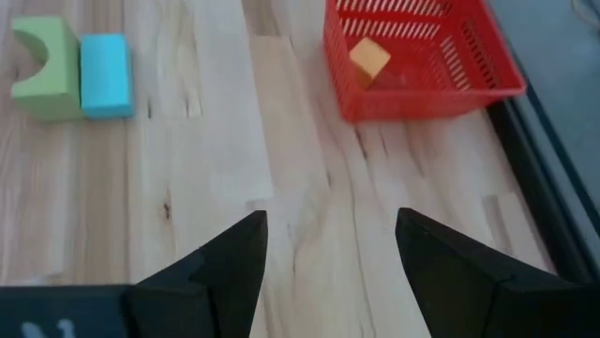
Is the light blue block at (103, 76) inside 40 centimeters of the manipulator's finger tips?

Yep.

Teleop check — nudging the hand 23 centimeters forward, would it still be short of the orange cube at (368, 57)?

Nope.

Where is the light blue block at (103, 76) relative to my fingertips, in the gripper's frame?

Left: 14.8 centimeters, then up: 4.3 centimeters, then forward: 12.3 centimeters.

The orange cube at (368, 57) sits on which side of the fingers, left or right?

right

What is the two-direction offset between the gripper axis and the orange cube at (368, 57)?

Right: 4.3 centimeters, then up: 5.4 centimeters.

